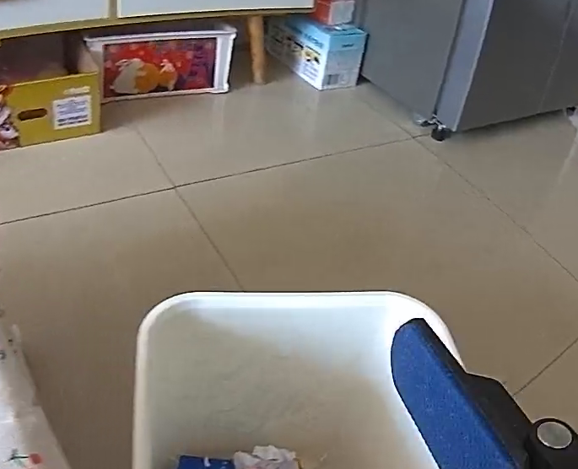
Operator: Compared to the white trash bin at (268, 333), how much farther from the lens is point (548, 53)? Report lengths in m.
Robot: around 0.809 m
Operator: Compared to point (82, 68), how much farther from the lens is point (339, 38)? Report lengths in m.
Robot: around 0.227 m
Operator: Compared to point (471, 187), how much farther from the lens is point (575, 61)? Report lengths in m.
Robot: around 0.271 m
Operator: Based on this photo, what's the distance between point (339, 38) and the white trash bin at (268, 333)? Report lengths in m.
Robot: around 1.016 m
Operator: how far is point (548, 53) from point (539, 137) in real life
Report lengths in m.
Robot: around 0.236 m
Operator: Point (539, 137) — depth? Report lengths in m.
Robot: around 1.323 m
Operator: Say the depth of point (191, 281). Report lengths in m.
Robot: around 0.730 m
